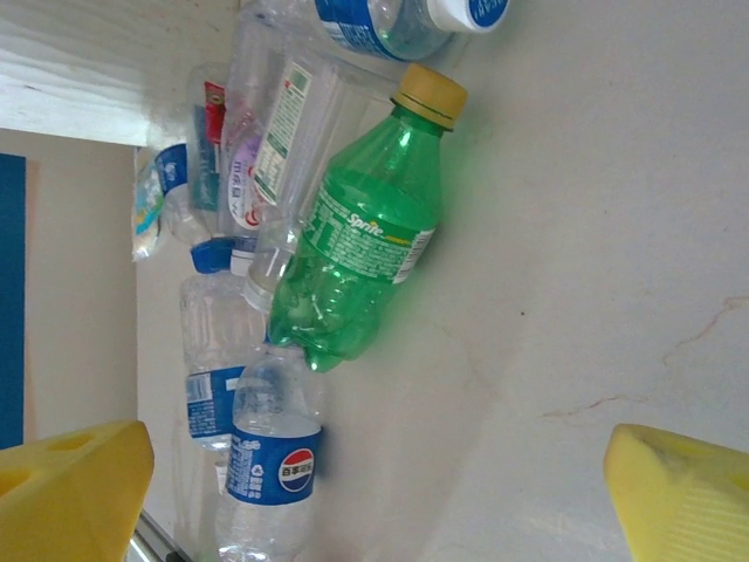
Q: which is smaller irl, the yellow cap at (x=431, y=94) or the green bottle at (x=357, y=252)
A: the yellow cap
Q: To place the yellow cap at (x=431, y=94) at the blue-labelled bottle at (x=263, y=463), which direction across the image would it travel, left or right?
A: left
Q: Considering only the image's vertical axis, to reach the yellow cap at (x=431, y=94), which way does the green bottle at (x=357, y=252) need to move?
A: up
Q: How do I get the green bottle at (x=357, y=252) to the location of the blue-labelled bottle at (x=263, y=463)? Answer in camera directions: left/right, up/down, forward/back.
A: 5.7 cm left / 12.1 cm down / 6.3 cm forward
